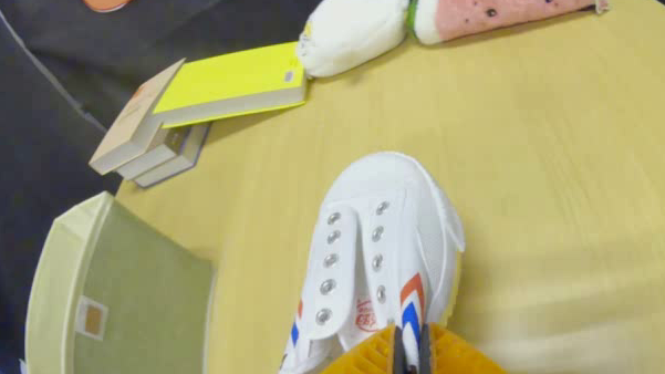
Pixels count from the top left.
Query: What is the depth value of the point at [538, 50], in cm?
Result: 28.5
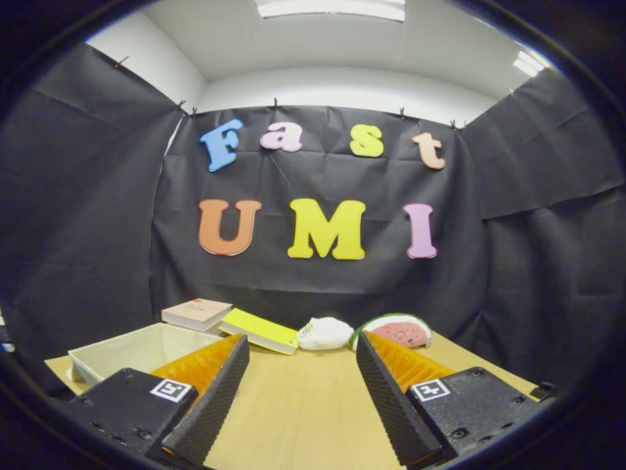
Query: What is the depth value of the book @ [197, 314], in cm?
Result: 45.7
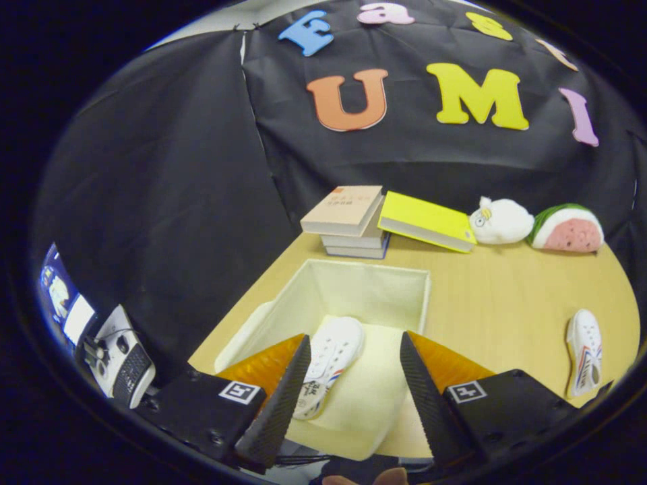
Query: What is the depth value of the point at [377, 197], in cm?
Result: 65.8
